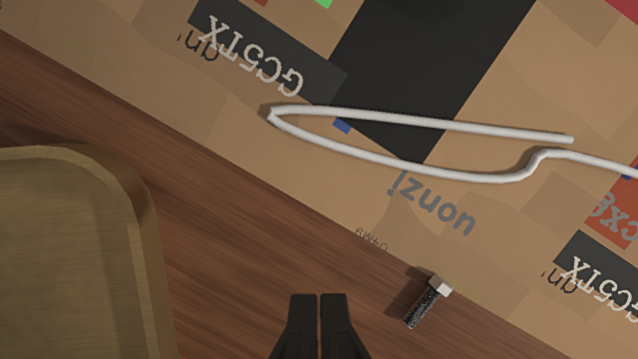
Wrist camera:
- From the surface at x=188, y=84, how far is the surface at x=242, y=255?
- 7.7cm
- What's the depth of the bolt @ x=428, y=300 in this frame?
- 15.2cm
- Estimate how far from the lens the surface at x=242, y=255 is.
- 15.6cm
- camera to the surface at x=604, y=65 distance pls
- 14.2cm
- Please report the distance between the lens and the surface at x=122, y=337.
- 16.0cm
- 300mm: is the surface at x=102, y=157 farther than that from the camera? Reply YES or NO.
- NO
